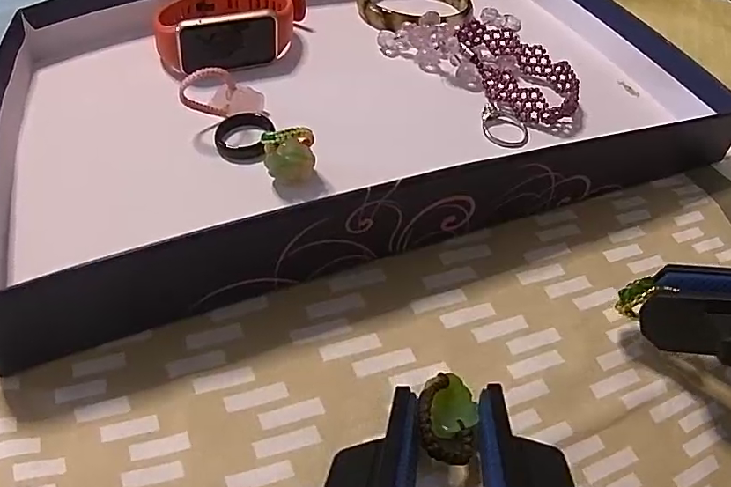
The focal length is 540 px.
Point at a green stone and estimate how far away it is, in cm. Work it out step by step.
Position in the image: (450, 417)
Opposite edges: (445, 465), (450, 372)
Size in pixels = √((450 − 445)² + (465 − 372)²) = 93 px
Actual size ≈ 2.2 cm
Distance = focal length × actual size ÷ size in pixels = 540 × 2.2 ÷ 93 = 12.8 cm
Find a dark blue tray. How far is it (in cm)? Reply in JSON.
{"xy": [350, 244], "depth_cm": 14.4}
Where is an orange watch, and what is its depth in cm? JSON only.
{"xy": [223, 33], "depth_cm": 19.1}
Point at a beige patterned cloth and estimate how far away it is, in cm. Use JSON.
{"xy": [227, 429], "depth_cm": 11.8}
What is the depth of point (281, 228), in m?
0.126
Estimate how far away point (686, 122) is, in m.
0.184
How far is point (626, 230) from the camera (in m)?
0.185
